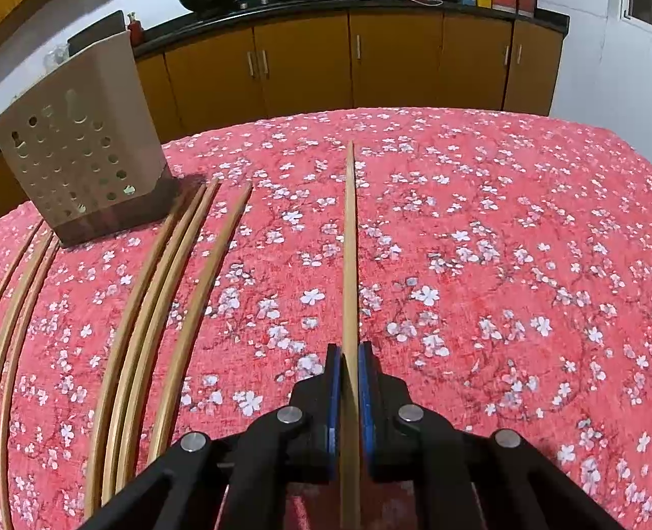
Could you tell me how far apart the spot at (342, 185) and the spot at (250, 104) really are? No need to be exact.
About 1195 mm.

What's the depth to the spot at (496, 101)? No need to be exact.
About 1260 mm.

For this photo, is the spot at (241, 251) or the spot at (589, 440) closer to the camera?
The spot at (589, 440).

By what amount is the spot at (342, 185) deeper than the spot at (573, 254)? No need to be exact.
About 63 mm.

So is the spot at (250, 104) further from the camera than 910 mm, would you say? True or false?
True.

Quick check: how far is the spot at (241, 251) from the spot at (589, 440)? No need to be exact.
About 207 mm.

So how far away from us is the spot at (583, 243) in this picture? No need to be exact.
About 159 mm.

